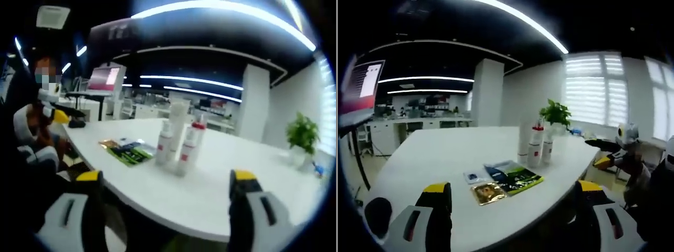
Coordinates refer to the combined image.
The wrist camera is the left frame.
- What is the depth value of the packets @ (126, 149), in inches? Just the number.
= 13.2
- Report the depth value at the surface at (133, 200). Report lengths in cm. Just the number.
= 15.2
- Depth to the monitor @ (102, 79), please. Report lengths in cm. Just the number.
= 76.0
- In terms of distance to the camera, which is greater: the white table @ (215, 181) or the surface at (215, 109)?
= surface at (215, 109)
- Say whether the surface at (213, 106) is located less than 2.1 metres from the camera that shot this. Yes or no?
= No
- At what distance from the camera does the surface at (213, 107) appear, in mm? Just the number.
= 5139
